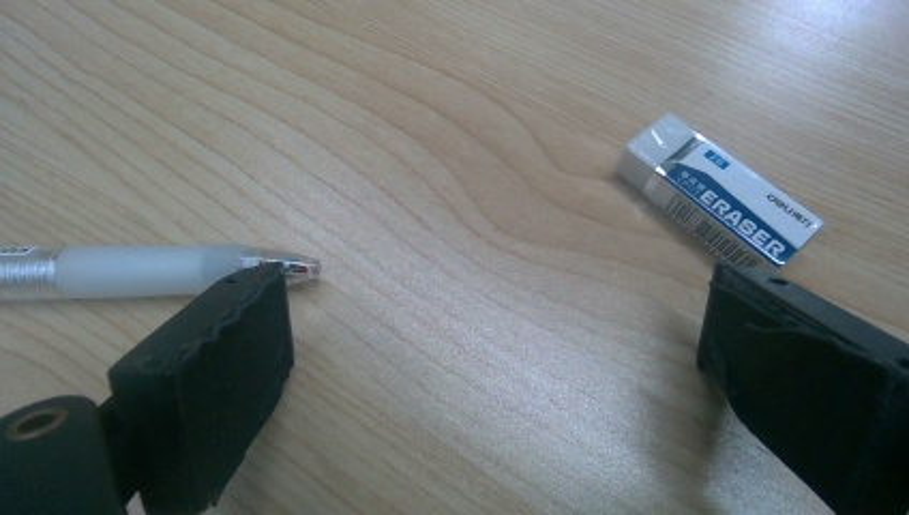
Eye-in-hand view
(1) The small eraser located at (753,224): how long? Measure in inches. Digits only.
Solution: 1.7
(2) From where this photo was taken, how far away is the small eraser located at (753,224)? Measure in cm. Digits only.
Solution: 10.4
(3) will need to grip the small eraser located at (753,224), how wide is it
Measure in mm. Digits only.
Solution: 21
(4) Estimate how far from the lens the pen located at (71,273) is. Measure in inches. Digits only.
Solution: 3.9
